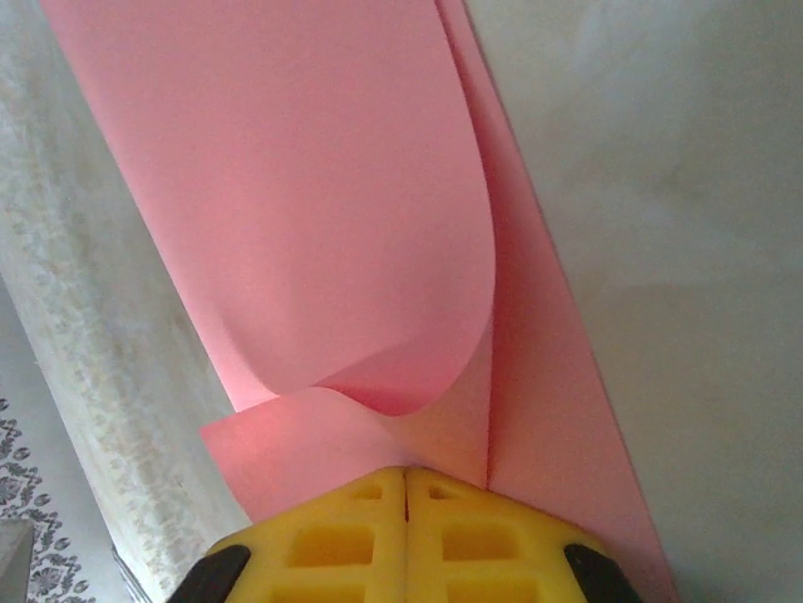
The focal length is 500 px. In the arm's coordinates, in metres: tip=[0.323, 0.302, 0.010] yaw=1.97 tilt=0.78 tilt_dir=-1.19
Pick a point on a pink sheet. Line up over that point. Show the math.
Pink sheet: pixel (319, 160)
Going straight down, the gripper lands at: (413, 486)
Offset right in the image ≈ -0.022 m
Offset up in the image ≈ 0.058 m
Image right, in the arm's axes = (cos(yaw), sin(yaw)) = (cos(1.97), sin(1.97)) = (-0.389, 0.921)
Image up, in the arm's axes = (-sin(yaw), cos(yaw)) = (-0.921, -0.389)
Move = offset right * image right + offset up * image up = -0.022 * (-0.389, 0.921) + 0.058 * (-0.921, -0.389) = (-0.045, -0.043) m
Goal = tip + move = (0.323, 0.302) + (-0.045, -0.043) = (0.278, 0.259) m
Distance to move = sqrt((-0.045)^2 + (-0.043)^2) = 0.062 m
Already lined up (within 0.02 m)? 0.062 >= 0.02, so no
